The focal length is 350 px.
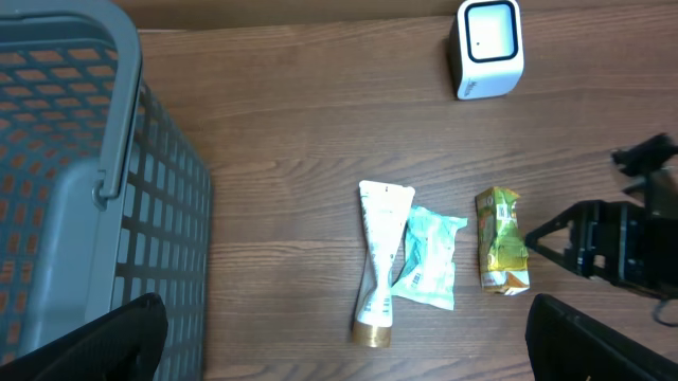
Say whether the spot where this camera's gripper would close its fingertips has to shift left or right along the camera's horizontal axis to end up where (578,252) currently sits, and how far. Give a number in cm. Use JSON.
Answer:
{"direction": "right", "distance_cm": 20.7}

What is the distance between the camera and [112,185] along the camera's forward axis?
228 millimetres

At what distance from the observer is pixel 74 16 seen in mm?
271

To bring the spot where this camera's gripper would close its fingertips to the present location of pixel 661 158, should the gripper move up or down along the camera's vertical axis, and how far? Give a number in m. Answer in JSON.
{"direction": "up", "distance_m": 0.063}

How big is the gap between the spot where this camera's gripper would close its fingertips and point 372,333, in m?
0.349

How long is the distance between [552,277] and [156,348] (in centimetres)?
50.9

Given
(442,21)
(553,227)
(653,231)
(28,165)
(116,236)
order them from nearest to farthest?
(116,236), (653,231), (553,227), (28,165), (442,21)

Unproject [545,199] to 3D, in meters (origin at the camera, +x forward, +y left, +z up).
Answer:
(0.494, -0.295, -0.011)

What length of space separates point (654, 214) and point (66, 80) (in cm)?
55.6

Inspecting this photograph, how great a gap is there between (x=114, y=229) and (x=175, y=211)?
0.132 metres

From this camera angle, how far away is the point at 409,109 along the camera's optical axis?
1.777ft

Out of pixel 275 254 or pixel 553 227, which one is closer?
pixel 553 227

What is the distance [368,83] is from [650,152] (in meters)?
0.372

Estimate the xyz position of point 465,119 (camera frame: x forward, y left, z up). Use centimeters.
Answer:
(53.3, -19.4, 11.3)

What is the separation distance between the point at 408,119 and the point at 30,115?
0.490 metres

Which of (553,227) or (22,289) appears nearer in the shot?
(553,227)

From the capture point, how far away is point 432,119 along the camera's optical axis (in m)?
0.536

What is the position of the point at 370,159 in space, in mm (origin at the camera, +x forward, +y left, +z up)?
(522, -45, 49)

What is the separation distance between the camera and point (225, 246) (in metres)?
0.497

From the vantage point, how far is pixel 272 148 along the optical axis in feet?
1.753

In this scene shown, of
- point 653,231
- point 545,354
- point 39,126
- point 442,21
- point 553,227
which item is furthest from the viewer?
point 442,21

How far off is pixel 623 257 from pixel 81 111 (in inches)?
22.27

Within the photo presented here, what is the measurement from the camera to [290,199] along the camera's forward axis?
51.1cm

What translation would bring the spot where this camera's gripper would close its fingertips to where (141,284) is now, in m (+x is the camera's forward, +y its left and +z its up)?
(0.190, 0.165, -0.044)

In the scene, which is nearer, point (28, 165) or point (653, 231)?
point (653, 231)

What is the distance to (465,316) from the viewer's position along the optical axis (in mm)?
457

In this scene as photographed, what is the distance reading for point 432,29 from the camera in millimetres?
579
